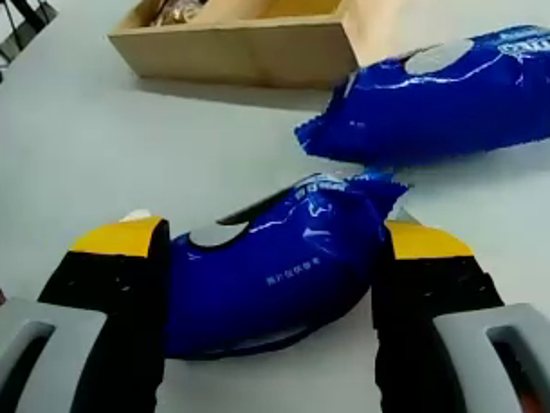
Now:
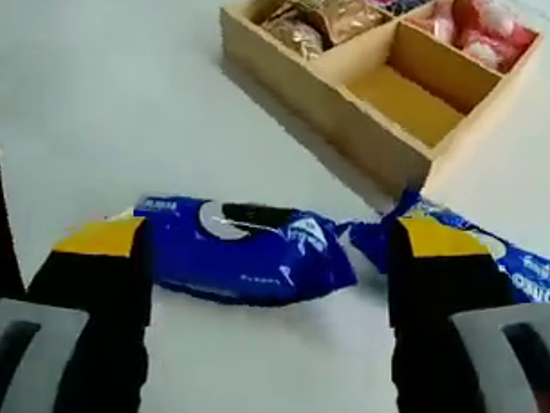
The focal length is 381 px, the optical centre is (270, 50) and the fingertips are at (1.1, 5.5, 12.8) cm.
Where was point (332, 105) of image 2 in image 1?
[232, 45]
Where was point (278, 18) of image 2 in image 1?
[162, 11]
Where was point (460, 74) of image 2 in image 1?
out of view
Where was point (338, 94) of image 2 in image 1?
[226, 30]
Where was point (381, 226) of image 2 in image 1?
[332, 114]
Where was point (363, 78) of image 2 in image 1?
[262, 11]
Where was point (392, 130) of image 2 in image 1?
[285, 23]
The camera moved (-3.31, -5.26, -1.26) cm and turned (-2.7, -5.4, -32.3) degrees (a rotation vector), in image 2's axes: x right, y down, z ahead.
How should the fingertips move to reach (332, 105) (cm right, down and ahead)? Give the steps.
Same point in image 1: (232, 45)
Lens distortion: small
Without the rotation = (232, 45) rotated by (2.7, 5.4, 32.3) degrees = (280, 18)
Parallax in y = 18 - 105 = -87 px
Pixels from centre = 18 - 50 = -32 px
Depth = (focal length * move down - pixels from centre * move ahead) / parallax = (381 * (-5.26) - (-32) * (-1.26)) / (-87) = (-2004.06 - 40.32) / (-87) = -2044.38 / (-87) = 23.5 cm
Right of the camera = (x - centre x) * depth / focal length = (332 - 270) * 23.5 / 381 = 3.8 cm
Down from the camera = (y - centre y) * depth / focal length = (105 - 50) * 23.5 / 381 = 3.4 cm
From the fingertips = (right, down, depth) - fingertips = (3.8, 3.4, 23.5) - (1.1, 5.5, 12.8) = (2.7, -2.1, 10.7) cm
Is that point where the fingertips would close? no
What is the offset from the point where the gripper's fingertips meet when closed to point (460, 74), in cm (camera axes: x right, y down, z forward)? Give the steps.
Same point in image 1: out of view, so can't triangulate
Depth: about 25.2 cm
Right of the camera: about 13.8 cm
Down from the camera: about 1.8 cm
From the fingertips = (right, down, depth) - fingertips = (13.8, 1.8, 25.2) - (1.1, 5.5, 12.8) = (12.7, -3.7, 12.4) cm
Is that point where the fingertips would close? no
